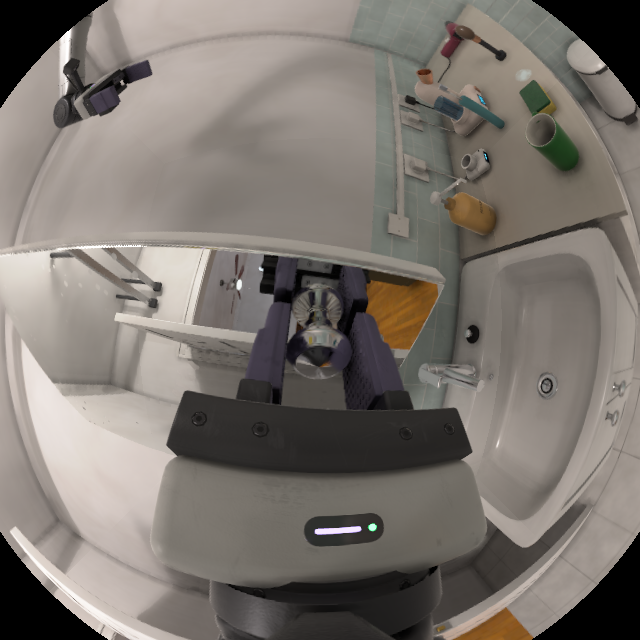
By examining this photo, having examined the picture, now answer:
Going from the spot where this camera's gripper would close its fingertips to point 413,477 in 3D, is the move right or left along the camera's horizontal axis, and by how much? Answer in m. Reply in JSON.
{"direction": "right", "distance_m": 0.027}

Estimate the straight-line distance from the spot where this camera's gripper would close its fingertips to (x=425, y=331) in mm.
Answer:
505

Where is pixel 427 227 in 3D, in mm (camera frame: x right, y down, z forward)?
(296, -254, 554)

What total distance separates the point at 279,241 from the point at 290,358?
0.199ft

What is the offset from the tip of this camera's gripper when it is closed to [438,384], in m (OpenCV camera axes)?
(0.221, 0.112, 0.248)

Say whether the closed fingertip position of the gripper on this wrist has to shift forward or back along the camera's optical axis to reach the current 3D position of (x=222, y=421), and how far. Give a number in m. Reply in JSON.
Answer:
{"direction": "back", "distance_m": 0.075}

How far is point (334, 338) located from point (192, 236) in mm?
94

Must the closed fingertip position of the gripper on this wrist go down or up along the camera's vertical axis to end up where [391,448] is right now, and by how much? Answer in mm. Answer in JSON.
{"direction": "down", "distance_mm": 29}

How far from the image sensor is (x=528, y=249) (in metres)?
0.324

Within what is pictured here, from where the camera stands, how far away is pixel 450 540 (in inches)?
1.32

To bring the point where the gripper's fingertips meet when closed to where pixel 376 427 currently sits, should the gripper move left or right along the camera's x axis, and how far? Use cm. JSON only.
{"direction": "right", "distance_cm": 1.8}

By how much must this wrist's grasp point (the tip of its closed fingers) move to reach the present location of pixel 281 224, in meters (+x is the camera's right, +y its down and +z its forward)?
(-0.090, -0.233, 0.376)

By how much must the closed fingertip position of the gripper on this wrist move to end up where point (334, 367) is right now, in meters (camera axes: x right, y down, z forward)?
(0.008, 0.016, -0.016)

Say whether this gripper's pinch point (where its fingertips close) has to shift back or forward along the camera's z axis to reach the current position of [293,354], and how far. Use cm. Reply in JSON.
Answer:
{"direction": "back", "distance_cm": 2.0}

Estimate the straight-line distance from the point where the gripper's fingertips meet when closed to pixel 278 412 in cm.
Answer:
7.2

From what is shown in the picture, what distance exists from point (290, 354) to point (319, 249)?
0.181 feet

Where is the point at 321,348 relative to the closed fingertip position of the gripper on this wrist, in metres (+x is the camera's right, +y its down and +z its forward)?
(0.002, 0.005, -0.024)

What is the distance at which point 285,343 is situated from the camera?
0.095m

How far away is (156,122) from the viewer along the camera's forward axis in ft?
1.449

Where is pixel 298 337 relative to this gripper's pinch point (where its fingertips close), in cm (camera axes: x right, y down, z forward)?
(-0.9, 0.0, -2.2)
